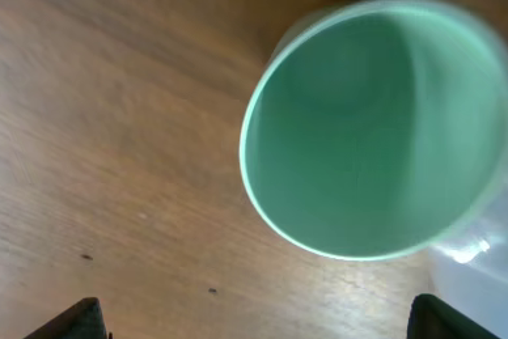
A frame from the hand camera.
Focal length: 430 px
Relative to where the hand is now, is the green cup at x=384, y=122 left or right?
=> right
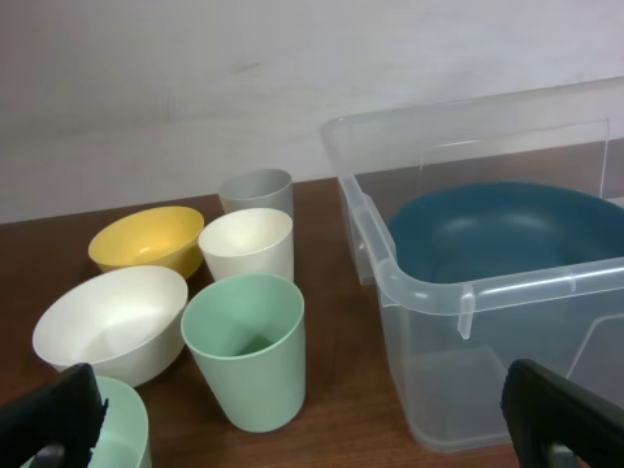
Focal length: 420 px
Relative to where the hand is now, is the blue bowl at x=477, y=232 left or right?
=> right
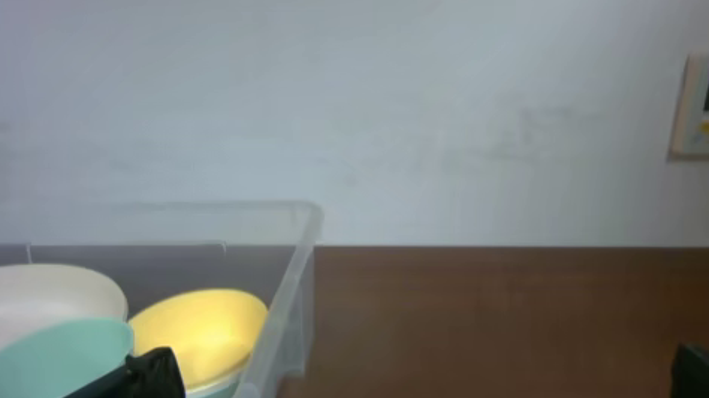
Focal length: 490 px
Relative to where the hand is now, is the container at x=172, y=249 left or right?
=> left
